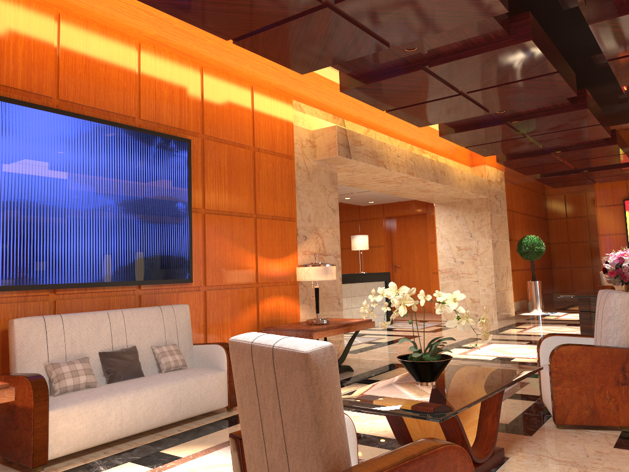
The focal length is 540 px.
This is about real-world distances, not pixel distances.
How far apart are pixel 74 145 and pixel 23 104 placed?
1.63 feet

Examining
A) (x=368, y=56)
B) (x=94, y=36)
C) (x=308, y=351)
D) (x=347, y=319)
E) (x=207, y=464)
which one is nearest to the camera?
(x=308, y=351)

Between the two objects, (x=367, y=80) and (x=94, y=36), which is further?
(x=367, y=80)

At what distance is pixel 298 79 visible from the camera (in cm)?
732

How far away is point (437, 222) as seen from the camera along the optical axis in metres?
12.9

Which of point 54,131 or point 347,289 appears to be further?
point 347,289

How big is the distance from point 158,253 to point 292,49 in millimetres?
2297

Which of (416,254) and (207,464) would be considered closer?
(207,464)

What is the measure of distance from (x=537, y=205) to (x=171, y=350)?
14993 millimetres

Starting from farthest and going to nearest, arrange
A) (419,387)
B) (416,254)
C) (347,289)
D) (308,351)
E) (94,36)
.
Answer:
(416,254), (347,289), (94,36), (419,387), (308,351)

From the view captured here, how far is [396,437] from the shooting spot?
327 centimetres

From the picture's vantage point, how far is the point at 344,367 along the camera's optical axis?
20.8 ft

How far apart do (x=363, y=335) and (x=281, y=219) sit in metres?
4.28

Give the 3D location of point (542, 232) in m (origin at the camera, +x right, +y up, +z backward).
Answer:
(7.21, -0.56, -17.25)

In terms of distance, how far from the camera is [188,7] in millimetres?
4253

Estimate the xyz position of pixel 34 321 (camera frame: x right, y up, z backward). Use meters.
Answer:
(-2.02, -0.78, -3.93)

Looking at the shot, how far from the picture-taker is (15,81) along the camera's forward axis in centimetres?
423

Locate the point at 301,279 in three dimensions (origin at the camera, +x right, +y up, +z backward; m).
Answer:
(-0.14, -0.72, -6.05)

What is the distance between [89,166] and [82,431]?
6.98 ft

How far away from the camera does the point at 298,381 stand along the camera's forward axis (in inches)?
66.3

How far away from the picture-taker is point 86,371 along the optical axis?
3.98m

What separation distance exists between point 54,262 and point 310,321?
2786 millimetres

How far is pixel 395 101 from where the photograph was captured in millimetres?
6804
